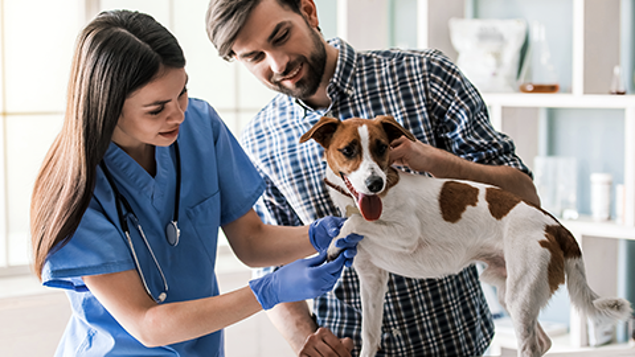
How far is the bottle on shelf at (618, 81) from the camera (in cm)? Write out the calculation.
Edges: (618, 65), (617, 94)
Actual size ≈ 11.6 cm
Size in the image = sqrt((618 - 617)^2 + (94 - 65)^2) = 29 px
Focal length ≈ 560 px
Distance = focal length * actual size / size in the image = 560 * 11.6 / 29 = 224.0 cm
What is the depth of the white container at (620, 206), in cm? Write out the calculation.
Edges: (620, 183), (620, 224)
Actual size ≈ 16.3 cm
Size in the image = 224 - 183 = 41 px
Distance = focal length * actual size / size in the image = 560 * 16.3 / 41 = 222.6 cm
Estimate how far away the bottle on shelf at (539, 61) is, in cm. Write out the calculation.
Edges: (536, 21), (536, 92)
Actual size ≈ 31.7 cm
Size in the image = 92 - 21 = 71 px
Distance = focal length * actual size / size in the image = 560 * 31.7 / 71 = 250.0 cm
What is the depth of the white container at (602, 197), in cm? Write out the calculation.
Edges: (601, 172), (601, 221)
Actual size ≈ 20.4 cm
Size in the image = 221 - 172 = 49 px
Distance = focal length * actual size / size in the image = 560 * 20.4 / 49 = 233.1 cm
